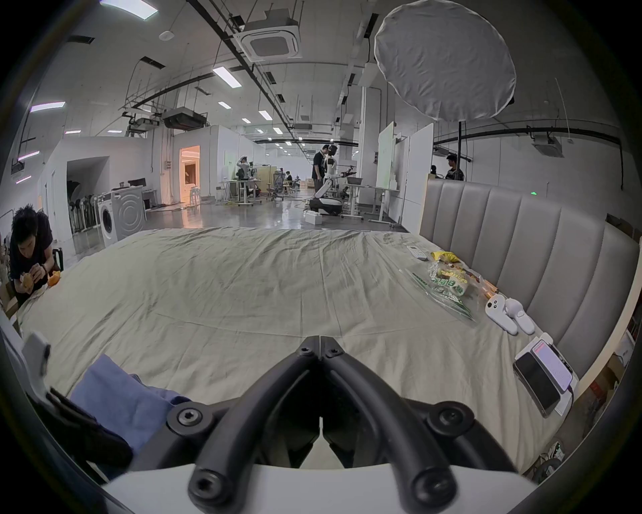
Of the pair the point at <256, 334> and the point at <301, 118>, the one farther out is the point at <301, 118>.
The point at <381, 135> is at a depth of 3859 mm.
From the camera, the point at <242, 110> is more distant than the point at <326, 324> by 5330 mm.
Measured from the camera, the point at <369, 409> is 51 mm away.
